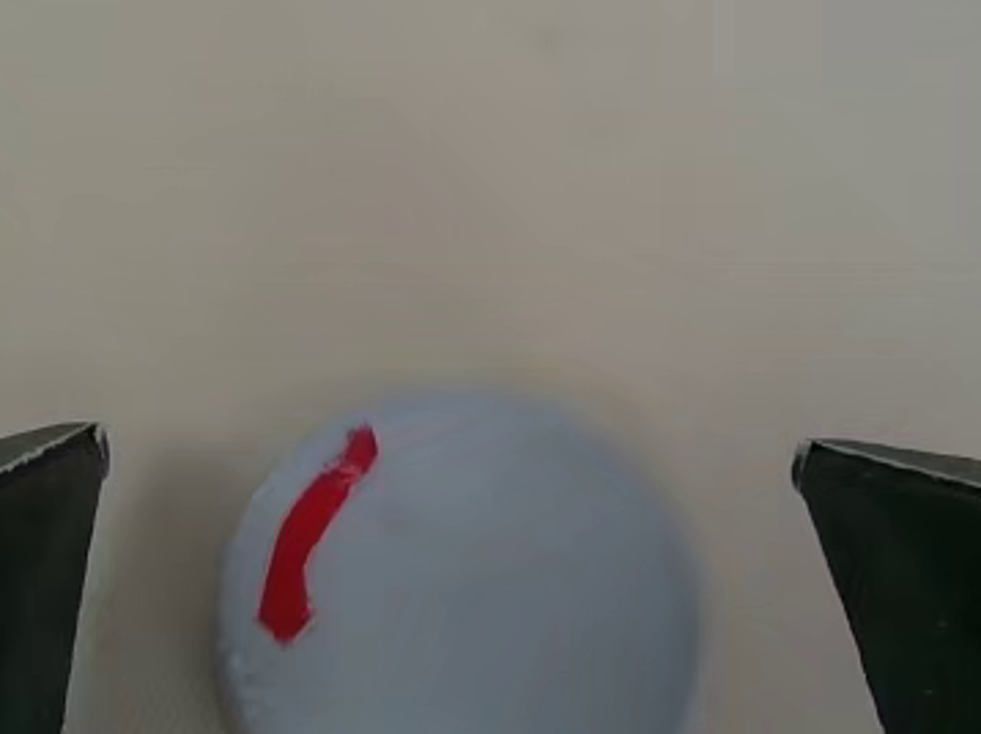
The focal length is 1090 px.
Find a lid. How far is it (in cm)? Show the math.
Pixel: (458, 631)
Opposite edges: (217, 639), (700, 639)
Apparent size = 700 - 217 = 483 px
Real size: about 4.5 cm
Depth = focal length * real size / apparent size = 1090 * 4.5 / 483 = 10.2 cm
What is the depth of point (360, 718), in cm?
9.4
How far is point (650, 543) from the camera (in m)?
0.106
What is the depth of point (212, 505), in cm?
11.2
